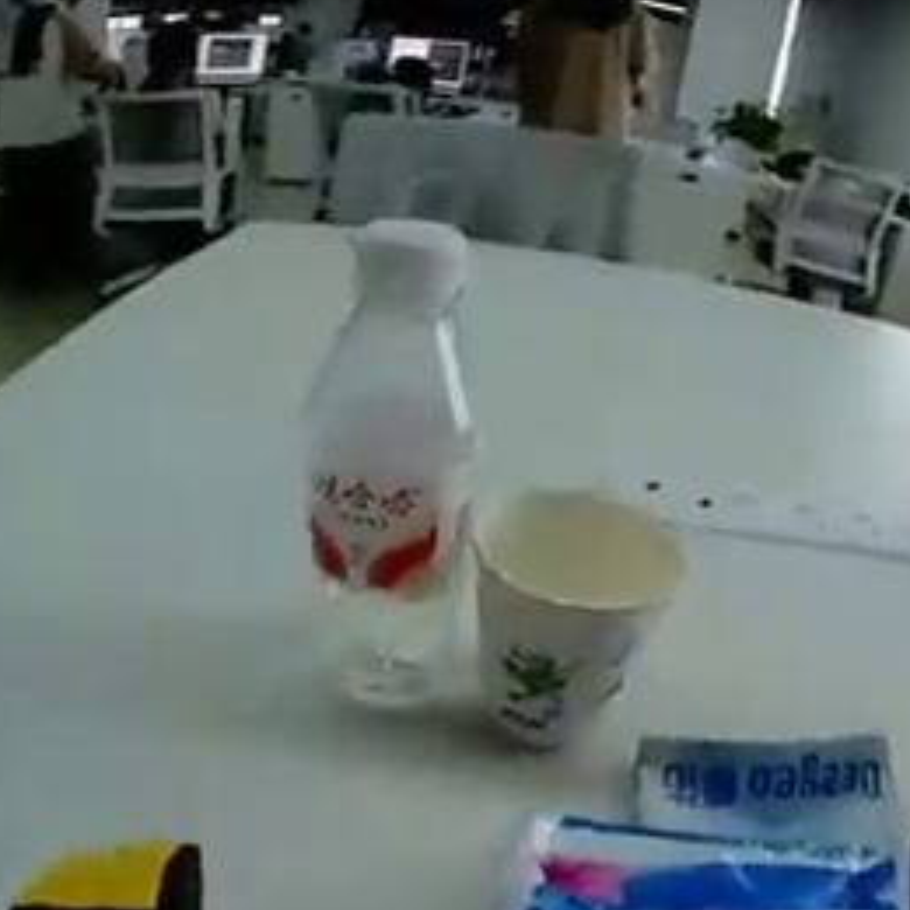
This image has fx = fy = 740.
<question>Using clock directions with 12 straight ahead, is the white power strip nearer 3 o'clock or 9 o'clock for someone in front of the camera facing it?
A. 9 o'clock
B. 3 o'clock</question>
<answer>A</answer>
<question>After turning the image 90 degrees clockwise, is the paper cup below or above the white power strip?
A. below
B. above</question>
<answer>B</answer>
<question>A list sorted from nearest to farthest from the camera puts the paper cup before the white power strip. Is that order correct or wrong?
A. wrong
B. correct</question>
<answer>B</answer>
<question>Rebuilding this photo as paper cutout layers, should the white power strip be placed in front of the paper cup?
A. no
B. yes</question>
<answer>A</answer>
